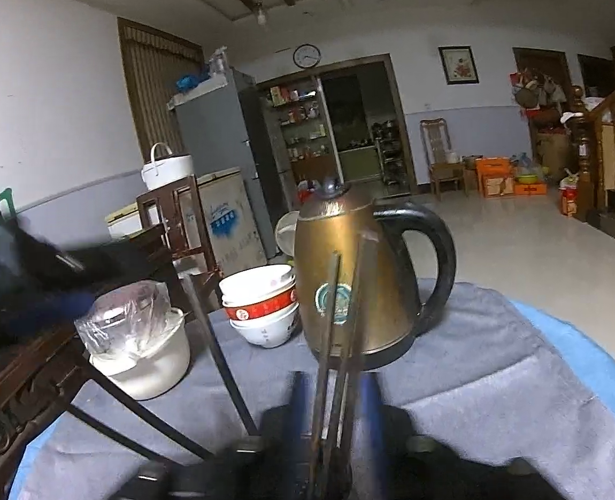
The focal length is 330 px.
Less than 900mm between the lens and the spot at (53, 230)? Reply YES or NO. NO
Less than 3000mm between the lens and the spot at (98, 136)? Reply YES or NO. YES
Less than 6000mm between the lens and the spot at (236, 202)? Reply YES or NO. YES
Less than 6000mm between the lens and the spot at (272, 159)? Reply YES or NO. YES
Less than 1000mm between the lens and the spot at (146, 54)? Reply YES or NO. NO
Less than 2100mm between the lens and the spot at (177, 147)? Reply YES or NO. NO
